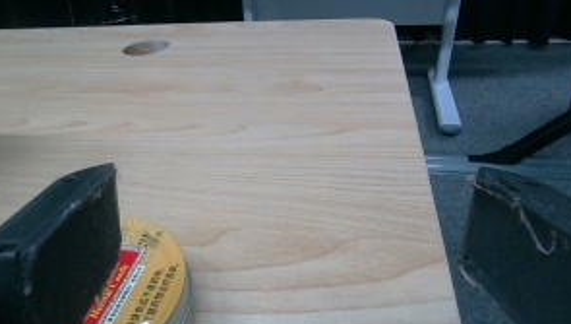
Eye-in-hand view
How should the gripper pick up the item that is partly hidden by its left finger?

Open the fingers around its round sides and close them gently so it isn't dented.

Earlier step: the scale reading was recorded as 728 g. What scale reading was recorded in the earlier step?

The recorded scale reading was 728 g.

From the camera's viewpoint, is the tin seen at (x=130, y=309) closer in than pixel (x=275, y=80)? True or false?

True.

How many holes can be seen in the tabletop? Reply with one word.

One

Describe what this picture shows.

A gripper's two dark fingers are over a pale wood-patterned table, with a round yellow tin partly behind the left finger and a grey floor beyond the table.

